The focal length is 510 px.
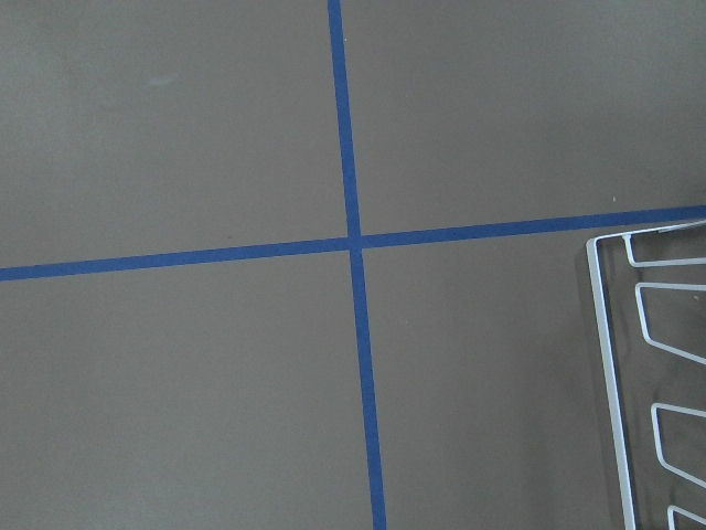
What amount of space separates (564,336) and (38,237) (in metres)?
0.423

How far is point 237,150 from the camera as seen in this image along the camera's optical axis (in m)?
0.408

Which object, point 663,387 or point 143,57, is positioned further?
point 143,57

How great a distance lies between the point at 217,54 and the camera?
0.411 metres

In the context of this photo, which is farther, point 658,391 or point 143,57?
point 143,57

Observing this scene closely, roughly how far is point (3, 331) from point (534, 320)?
16.57 inches

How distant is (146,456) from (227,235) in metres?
0.185

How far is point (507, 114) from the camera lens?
1.308 feet

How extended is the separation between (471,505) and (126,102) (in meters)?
0.417

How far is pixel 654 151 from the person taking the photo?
0.393 meters

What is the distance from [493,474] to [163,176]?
0.346m

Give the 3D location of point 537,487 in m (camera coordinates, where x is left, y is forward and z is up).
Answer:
(-0.140, 0.387, -0.167)

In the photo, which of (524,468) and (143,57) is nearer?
(524,468)

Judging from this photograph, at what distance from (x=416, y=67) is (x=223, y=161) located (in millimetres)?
170

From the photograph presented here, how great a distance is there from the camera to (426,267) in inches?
15.64

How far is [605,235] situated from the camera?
38.1cm

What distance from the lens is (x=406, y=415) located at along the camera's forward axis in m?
0.394

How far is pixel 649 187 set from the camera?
0.392 metres

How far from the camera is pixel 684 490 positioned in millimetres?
380

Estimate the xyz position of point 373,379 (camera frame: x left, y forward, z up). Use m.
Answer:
(-0.016, 0.396, -0.087)

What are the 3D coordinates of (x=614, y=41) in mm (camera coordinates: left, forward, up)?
(-204, 397, 176)
